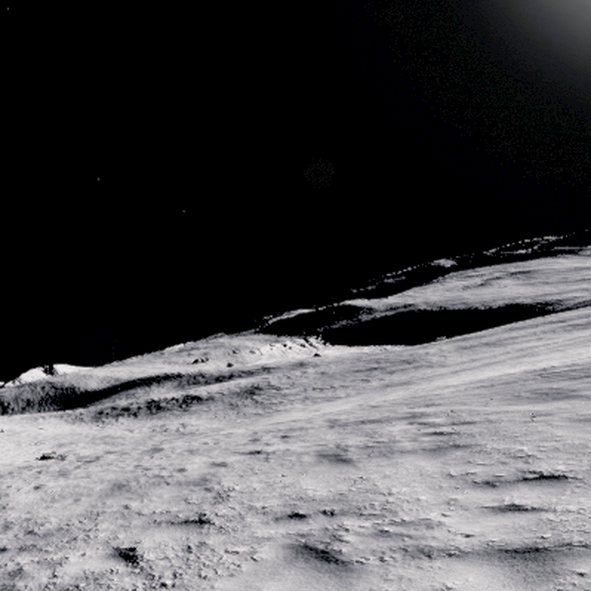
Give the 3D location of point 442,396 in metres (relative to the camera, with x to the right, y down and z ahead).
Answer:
(4.39, 3.11, 16.20)

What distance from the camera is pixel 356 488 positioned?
675cm

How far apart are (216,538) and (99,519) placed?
260 centimetres

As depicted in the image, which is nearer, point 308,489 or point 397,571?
point 397,571

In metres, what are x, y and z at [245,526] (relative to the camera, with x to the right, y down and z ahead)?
(-0.66, 2.72, 5.89)

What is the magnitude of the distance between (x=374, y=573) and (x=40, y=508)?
6.87 meters

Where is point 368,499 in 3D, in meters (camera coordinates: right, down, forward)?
(0.79, 2.45, 6.20)

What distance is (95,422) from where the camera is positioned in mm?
60054

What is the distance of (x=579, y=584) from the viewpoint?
3.42m

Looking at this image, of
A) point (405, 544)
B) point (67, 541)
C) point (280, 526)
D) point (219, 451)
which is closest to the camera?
point (405, 544)

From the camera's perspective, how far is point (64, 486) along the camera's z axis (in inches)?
388

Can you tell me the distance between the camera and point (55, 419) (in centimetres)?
6463

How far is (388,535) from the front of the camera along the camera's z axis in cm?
493

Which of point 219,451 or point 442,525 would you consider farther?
point 219,451

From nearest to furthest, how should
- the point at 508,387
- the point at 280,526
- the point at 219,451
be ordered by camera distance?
the point at 280,526 < the point at 219,451 < the point at 508,387

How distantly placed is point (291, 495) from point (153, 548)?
6.67ft

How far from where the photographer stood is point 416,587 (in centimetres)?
372

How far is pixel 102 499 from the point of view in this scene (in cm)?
823

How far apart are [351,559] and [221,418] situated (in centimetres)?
4432

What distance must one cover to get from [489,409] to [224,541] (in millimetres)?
7923

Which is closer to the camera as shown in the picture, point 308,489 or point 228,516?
point 228,516

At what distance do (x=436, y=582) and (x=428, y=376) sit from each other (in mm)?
35778

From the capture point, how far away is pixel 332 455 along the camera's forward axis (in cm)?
887
